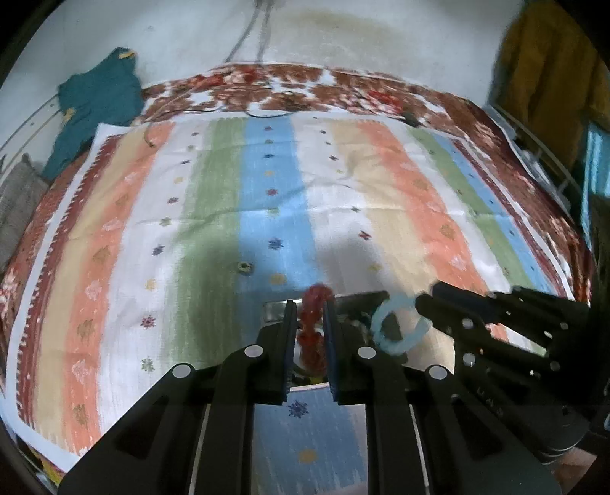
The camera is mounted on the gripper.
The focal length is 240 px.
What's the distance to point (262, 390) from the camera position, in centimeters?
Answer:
around 6.1 cm
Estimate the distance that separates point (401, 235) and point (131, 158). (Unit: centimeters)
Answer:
around 65.0 cm
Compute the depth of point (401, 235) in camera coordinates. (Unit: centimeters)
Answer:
around 38.8 cm
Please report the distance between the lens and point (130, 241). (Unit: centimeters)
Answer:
around 31.2 cm
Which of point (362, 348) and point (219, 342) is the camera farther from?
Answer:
point (219, 342)
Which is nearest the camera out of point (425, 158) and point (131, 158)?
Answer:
point (131, 158)
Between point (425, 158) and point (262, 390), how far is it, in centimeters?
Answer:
around 68.0 cm
